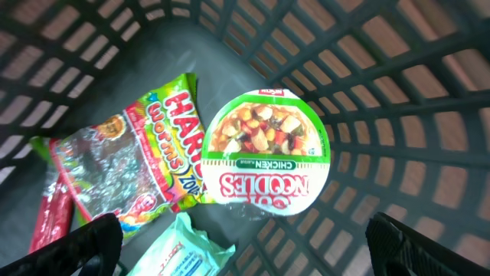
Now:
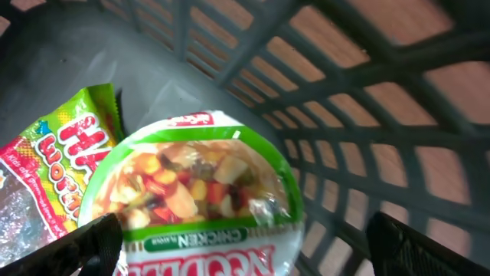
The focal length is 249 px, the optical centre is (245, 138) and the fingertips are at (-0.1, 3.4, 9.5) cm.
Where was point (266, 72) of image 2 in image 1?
[313, 71]
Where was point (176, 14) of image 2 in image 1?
[261, 31]
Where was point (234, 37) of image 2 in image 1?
[298, 49]
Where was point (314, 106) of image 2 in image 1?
[339, 94]
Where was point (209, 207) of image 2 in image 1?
[275, 145]
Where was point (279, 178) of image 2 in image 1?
[317, 133]
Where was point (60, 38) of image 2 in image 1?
[164, 41]
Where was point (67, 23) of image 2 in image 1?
[171, 31]
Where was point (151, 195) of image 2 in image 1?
[243, 133]
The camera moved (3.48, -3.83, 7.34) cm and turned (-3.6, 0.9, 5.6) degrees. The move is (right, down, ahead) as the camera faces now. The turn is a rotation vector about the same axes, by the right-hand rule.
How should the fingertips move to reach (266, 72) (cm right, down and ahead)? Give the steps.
Same point in image 1: (313, 71)
Lens distortion: small
Corrected for the turn = (313, 71) rotated by (3.6, -0.9, -5.6) degrees = (302, 48)
Shift in x = 302 - 266 = 36 px
Pixels from centre = 302 - 245 = 57 px
Depth = (focal length * move right - pixels from centre * move ahead) / shift = (249 * 3.48 - 57 * 7.34) / 36 = (866.52 - 418.38) / 36 = 448.14 / 36 = 12.4 cm
Right of the camera = (x - centre x) * depth / focal length = (266 - 245) * 12.4 / 249 = 1.0 cm
Down from the camera = (y - centre y) * depth / focal length = (72 - 138) * 12.4 / 249 = -3.3 cm
Offset = (right, down, depth) - fingertips = (1.0, -3.3, 12.4) - (-0.1, 3.4, 9.5) = (1.1, -6.7, 2.9) cm
If I closed now, would that point be between the fingertips? no
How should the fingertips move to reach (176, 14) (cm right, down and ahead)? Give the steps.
Same point in image 1: (261, 31)
Lens distortion: small
Corrected for the turn = (261, 31) rotated by (3.6, -0.9, -5.6) degrees = (246, 11)
Shift in x = 246 - 176 = 70 px
Pixels from centre = 246 - 245 = 1 px
Depth = (focal length * move right - pixels from centre * move ahead) / shift = (249 * 3.48 - 1 * 7.34) / 70 = (866.52 - 7.34) / 70 = 859.18 / 70 = 12.3 cm
Right of the camera = (x - centre x) * depth / focal length = (176 - 245) * 12.3 / 249 = -3.4 cm
Down from the camera = (y - centre y) * depth / focal length = (14 - 138) * 12.3 / 249 = -6.1 cm
Offset = (right, down, depth) - fingertips = (-3.4, -6.1, 12.3) - (-0.1, 3.4, 9.5) = (-3.3, -9.5, 2.8) cm
If I closed now, would that point be between the fingertips? no
